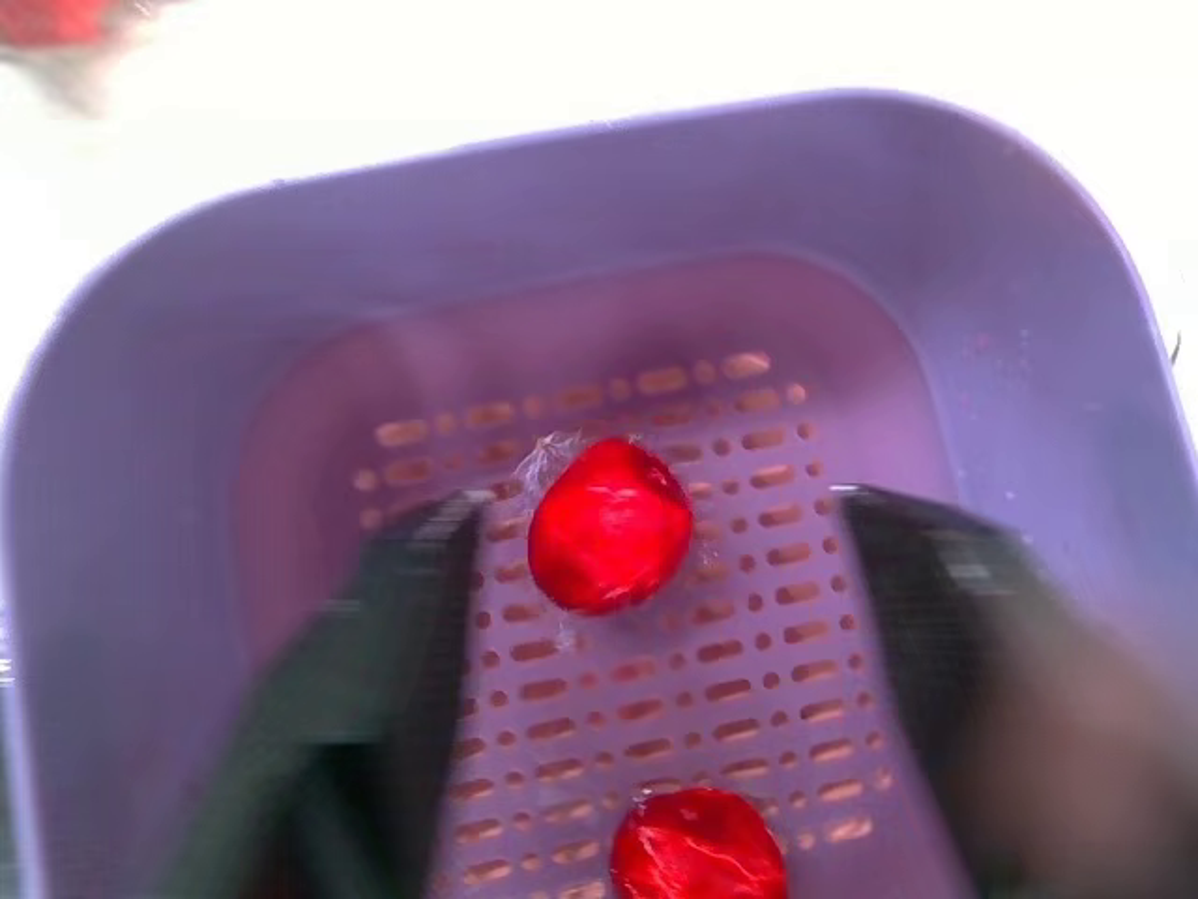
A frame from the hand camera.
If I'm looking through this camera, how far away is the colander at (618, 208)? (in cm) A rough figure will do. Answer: The depth is 10 cm.
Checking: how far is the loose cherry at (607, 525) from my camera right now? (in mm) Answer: The depth is 120 mm.
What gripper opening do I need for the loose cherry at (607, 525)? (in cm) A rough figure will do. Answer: It measures about 3 cm.
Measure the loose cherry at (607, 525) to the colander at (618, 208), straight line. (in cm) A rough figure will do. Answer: 5 cm or so.
